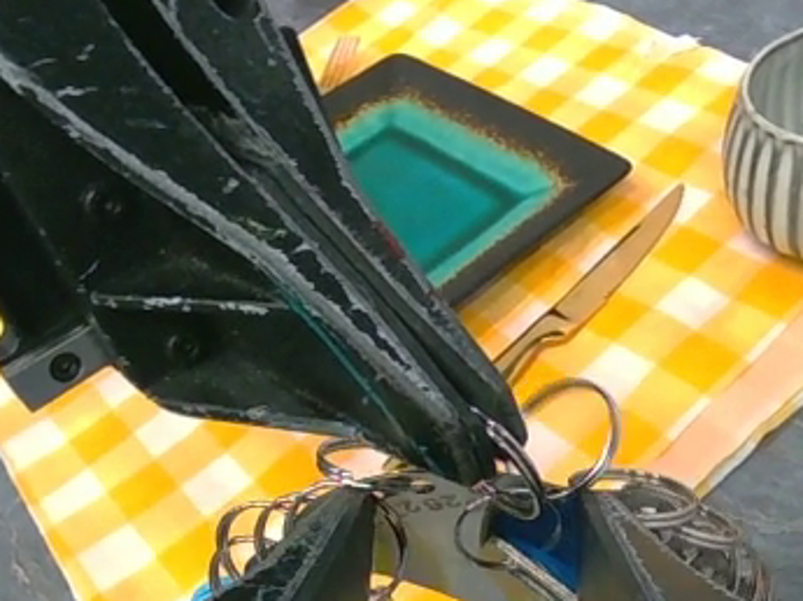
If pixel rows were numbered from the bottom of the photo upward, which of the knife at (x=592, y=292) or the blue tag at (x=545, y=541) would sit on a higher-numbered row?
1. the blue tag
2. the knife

2.

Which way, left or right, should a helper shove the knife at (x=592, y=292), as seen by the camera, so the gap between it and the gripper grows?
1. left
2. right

2.

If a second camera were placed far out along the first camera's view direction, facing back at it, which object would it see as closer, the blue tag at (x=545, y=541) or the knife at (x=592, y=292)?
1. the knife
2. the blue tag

1.

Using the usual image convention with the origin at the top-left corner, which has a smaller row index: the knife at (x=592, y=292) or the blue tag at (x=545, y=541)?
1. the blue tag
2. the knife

2.

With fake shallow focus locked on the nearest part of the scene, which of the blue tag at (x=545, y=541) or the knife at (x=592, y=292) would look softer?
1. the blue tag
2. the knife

2.

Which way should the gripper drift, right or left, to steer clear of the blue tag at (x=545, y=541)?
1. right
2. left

2.

